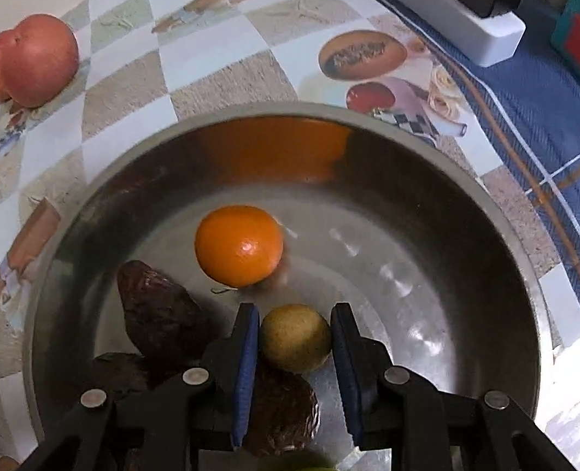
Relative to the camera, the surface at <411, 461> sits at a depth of 53 millimetres.
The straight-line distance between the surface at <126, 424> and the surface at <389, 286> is 116 millimetres.
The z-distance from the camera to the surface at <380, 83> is 164 millimetres.
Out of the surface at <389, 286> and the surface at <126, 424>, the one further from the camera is the surface at <389, 286>.
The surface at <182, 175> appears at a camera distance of 153 millimetres.
